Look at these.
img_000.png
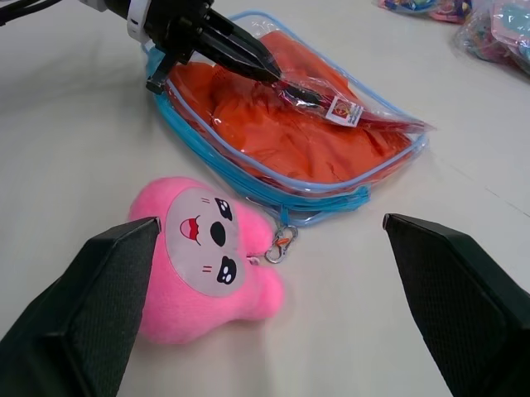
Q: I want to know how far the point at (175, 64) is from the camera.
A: approximately 9.9 inches
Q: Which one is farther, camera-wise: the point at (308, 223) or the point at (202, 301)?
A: the point at (308, 223)
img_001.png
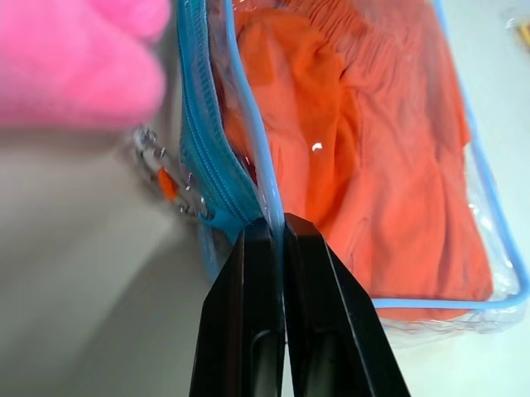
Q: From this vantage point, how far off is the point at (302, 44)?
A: approximately 5.2 inches
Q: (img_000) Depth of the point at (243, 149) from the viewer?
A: approximately 9.4 inches
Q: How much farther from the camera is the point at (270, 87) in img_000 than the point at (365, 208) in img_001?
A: 5.8 inches
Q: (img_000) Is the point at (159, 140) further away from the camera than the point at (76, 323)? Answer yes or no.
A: yes
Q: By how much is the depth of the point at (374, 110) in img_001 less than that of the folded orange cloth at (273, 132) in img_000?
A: 4.2 inches
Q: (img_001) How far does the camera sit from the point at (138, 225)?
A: approximately 4.2 inches
